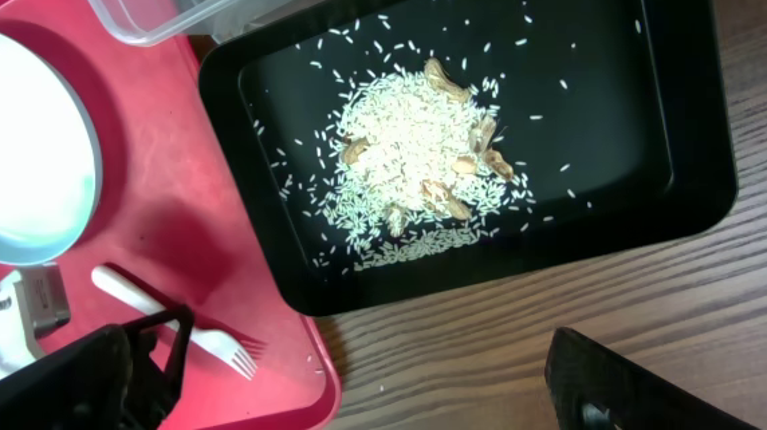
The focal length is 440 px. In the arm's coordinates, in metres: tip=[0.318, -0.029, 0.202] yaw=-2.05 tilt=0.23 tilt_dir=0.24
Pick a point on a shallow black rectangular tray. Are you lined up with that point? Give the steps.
Shallow black rectangular tray: pixel (634, 126)
Going straight down, the gripper lands at: (386, 163)
Gap right in the picture: about 0.149 m
Gap up in the picture: about 0.029 m
Picture right, in the arm's axes = (cos(yaw), sin(yaw)) = (cos(-2.05), sin(-2.05)) = (-0.461, -0.887)
Picture up, in the arm's axes = (-sin(yaw), cos(yaw)) = (0.887, -0.461)
Move = gap right * picture right + gap up * picture up = 0.149 * (-0.461, -0.887) + 0.029 * (0.887, -0.461) = (-0.043, -0.146) m
New position = tip + move = (0.318, -0.029) + (-0.043, -0.146) = (0.275, -0.175) m
Length of the move = sqrt((-0.043)^2 + (-0.146)^2) = 0.152 m
Lined up (within 0.02 m)? 0.152 >= 0.02, so no
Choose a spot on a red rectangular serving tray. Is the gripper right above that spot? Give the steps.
Red rectangular serving tray: pixel (170, 229)
Going straight down, the gripper lands at: (386, 163)
Gap right in the picture: about -0.165 m
Gap up in the picture: about -0.060 m
Picture right, in the arm's axes = (cos(yaw), sin(yaw)) = (cos(-2.05), sin(-2.05)) = (-0.461, -0.887)
Picture up, in the arm's axes = (-sin(yaw), cos(yaw)) = (0.887, -0.461)
Move = gap right * picture right + gap up * picture up = -0.165 * (-0.461, -0.887) + (-0.060) * (0.887, -0.461) = (0.023, 0.174) m
New position = tip + move = (0.318, -0.029) + (0.023, 0.174) = (0.341, 0.145) m
Length of the move = sqrt(0.023^2 + 0.174^2) = 0.176 m
Lined up (within 0.02 m)? 0.176 >= 0.02, so no
